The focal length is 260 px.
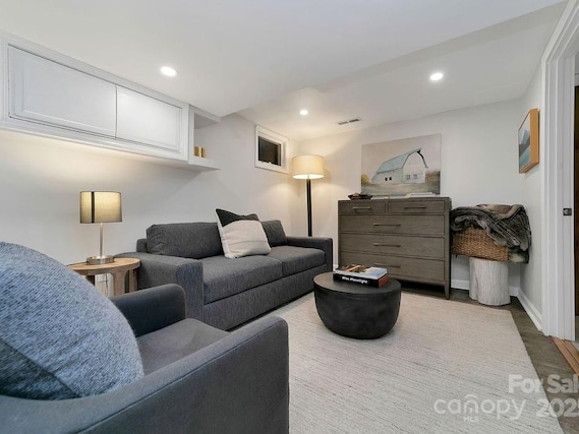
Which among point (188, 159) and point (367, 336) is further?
point (188, 159)

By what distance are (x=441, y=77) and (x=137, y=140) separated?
2.78 m

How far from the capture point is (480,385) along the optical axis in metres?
1.40

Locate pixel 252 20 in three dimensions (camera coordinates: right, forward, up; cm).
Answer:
(-21, 154, 115)

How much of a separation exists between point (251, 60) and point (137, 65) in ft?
2.72

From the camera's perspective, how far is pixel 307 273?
2.93 m

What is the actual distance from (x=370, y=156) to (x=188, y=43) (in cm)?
283

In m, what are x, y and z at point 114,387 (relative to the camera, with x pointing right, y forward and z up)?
(-0.36, 0.54, -0.35)

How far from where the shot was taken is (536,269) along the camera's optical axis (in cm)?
224

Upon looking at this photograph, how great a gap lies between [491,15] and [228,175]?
2766mm

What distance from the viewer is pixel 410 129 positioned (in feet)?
11.7

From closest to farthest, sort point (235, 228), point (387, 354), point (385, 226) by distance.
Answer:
point (387, 354) < point (235, 228) < point (385, 226)

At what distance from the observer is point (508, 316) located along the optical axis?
234cm

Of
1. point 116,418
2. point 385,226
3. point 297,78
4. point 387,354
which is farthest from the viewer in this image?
point 385,226

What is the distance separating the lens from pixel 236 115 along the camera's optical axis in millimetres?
3429

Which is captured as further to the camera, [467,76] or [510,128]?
[510,128]

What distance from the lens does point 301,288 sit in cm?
283

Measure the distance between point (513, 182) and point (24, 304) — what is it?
12.9ft

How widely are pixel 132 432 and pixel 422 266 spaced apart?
122 inches

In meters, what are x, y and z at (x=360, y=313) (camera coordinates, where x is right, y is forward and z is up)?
(0.49, 1.82, -0.66)

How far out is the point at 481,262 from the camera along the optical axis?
2.73 meters

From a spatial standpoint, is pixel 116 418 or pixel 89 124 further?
pixel 89 124

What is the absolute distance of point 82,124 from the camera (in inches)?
71.4
